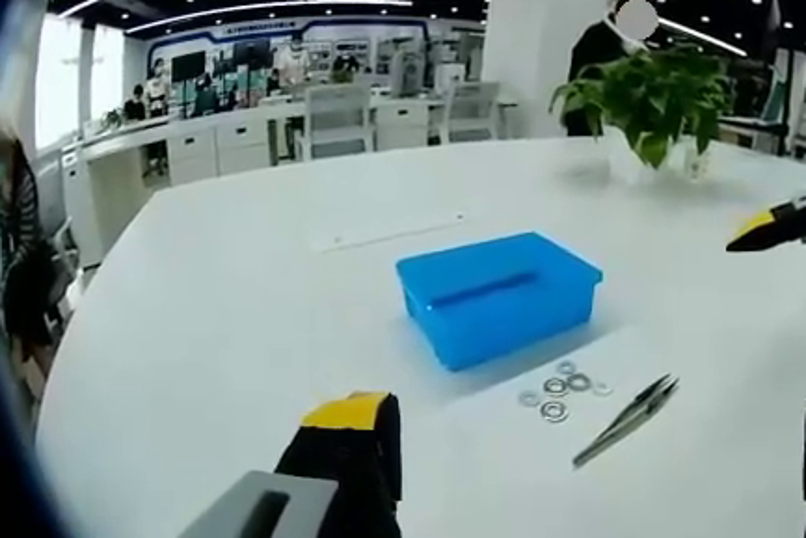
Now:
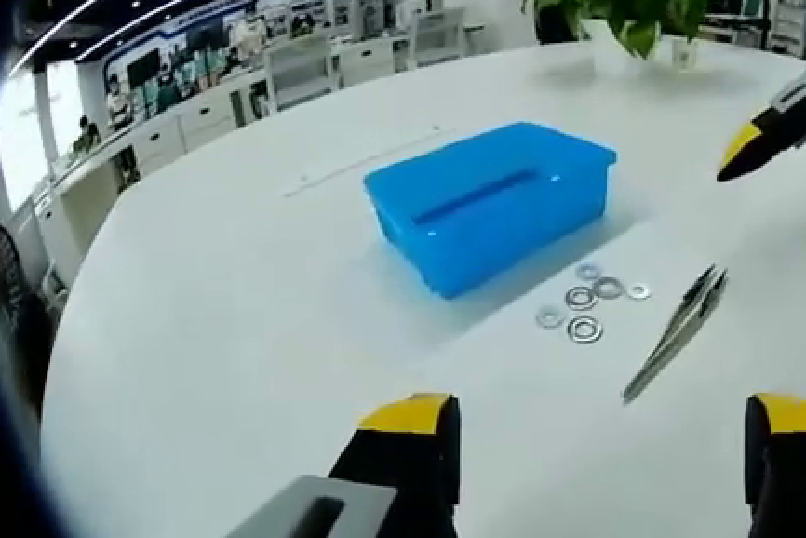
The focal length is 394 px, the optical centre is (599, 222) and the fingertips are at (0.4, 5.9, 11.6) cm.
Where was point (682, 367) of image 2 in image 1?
[625, 450]
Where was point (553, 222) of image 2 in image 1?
[546, 322]
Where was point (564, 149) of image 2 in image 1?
[562, 263]
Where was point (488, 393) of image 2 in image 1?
[470, 451]
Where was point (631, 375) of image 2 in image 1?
[582, 448]
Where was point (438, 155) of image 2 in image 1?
[459, 252]
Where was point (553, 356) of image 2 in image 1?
[526, 429]
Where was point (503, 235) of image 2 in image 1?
[503, 330]
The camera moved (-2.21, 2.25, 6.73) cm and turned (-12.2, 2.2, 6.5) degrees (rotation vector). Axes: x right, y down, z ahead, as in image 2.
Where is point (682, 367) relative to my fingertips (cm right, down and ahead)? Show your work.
Same point in image 1: (625, 450)
Lens distortion: significant, but it mostly cancels in the depth
With the camera's turn undone = (625, 450) rotated by (12.2, -2.2, -6.5) degrees = (627, 346)
Disparity in x = 627 − 682 = -55 px
Pixels from centre = 627 − 599 = 28 px
Depth = (focal length × move right − pixels from centre × move ahead) / disparity = (394 × (-2.21) − 28 × 6.73) / (-55) = (-870.74 − 188.44) / (-55) = -1059.18 / (-55) = 19.3 cm
Right of the camera ≈ 4.4 cm
Down from the camera ≈ 7.6 cm
From the fingertips = (right, down, depth) − fingertips = (4.4, 7.6, 19.3) − (0.4, 5.9, 11.6) = (4.0, 1.7, 7.7) cm
Would closing now pinch that exact spot? no
